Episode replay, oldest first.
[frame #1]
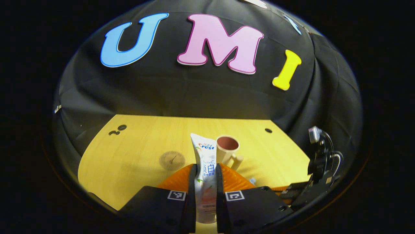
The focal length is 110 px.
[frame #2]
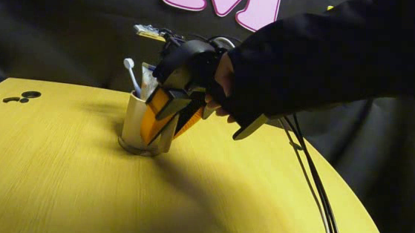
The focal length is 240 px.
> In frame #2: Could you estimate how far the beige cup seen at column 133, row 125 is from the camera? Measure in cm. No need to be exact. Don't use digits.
thirty-nine centimetres
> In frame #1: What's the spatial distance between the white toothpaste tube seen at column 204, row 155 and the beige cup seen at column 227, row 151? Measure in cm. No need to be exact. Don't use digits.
fifteen centimetres
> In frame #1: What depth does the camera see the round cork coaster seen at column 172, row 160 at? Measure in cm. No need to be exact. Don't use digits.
thirty-one centimetres
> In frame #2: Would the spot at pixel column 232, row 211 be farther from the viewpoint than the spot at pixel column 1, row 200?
yes
